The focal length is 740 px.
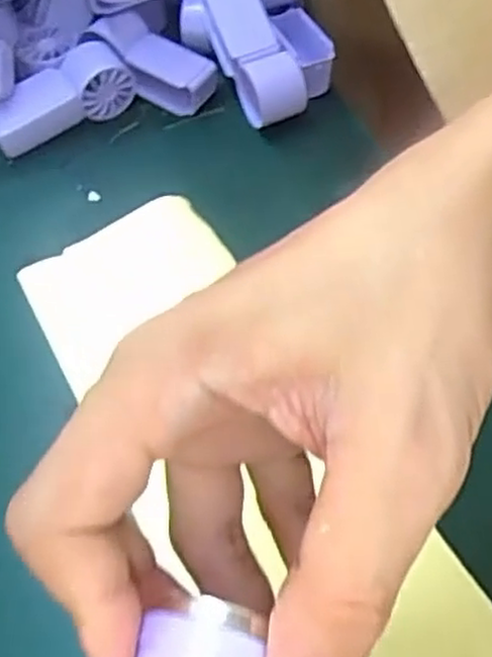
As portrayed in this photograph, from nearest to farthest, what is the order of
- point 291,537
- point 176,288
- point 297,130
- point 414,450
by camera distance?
point 414,450
point 291,537
point 176,288
point 297,130

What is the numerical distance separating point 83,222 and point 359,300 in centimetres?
29.2

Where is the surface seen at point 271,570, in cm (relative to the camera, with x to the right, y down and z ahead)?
(0.7, 6.6, 21.3)

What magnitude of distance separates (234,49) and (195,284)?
169 millimetres

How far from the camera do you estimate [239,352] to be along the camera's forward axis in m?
0.162

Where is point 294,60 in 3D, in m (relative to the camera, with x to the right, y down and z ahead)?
(0.030, -0.162, 0.438)

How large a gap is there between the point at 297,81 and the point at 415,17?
0.077 m

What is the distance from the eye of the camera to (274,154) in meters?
0.449

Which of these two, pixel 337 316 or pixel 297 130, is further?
pixel 297 130

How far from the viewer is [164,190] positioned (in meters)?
0.434

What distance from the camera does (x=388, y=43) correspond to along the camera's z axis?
51.2cm

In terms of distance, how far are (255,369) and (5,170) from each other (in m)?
0.341

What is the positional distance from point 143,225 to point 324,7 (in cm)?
20.5

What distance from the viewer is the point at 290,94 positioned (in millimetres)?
442

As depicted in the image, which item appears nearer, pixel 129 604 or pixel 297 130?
pixel 129 604

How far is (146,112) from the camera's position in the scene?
47.4 cm

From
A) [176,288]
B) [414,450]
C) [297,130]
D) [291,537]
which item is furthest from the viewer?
[297,130]

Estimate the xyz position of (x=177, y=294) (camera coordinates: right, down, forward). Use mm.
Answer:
(-37, -18, 397)

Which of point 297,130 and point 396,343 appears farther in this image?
point 297,130

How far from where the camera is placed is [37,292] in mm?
396

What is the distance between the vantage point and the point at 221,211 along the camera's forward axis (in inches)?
16.88

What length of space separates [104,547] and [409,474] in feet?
0.220

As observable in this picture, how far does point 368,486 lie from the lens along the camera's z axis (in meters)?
0.157
